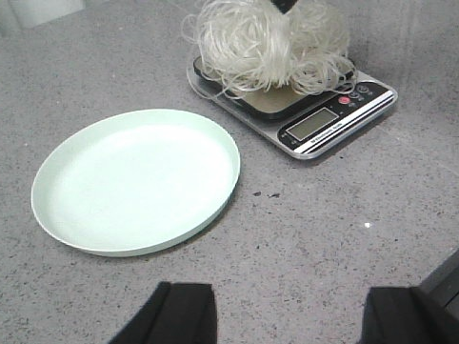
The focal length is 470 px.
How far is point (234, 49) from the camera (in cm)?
46.0
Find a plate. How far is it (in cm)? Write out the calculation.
Location: (143, 178)
Edges: (32, 209), (239, 157)
Size in pixels = √((239 - 32)² + (209 - 157)²) = 213 px
True size ≈ 18.1 cm
Distance = focal length × true size / size in pixels = 470 × 18.1 / 213 = 39.9 cm
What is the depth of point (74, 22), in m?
0.682
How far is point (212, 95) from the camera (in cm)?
50.5
